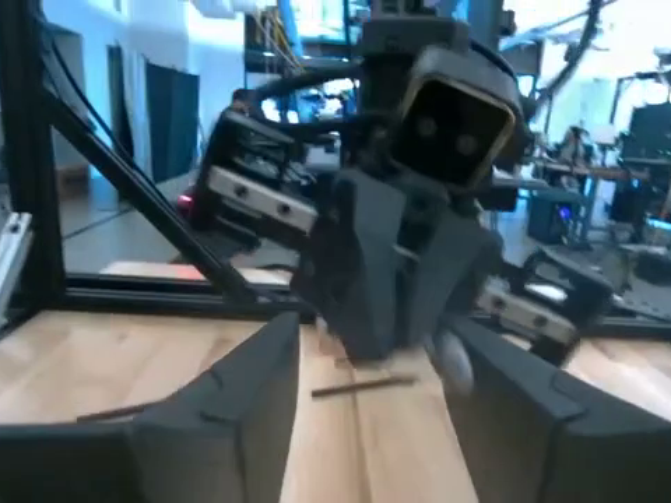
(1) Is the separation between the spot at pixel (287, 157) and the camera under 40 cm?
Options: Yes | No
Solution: Yes
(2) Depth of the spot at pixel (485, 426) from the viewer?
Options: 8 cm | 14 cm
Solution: 8 cm
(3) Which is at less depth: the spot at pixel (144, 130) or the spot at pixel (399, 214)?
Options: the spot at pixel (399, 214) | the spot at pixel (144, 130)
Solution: the spot at pixel (399, 214)
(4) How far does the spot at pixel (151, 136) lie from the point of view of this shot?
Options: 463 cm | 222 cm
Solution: 463 cm
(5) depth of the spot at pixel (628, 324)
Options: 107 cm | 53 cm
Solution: 53 cm
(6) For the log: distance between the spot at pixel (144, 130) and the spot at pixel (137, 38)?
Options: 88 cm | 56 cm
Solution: 88 cm
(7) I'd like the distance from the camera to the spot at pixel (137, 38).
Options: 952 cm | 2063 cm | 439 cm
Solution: 439 cm
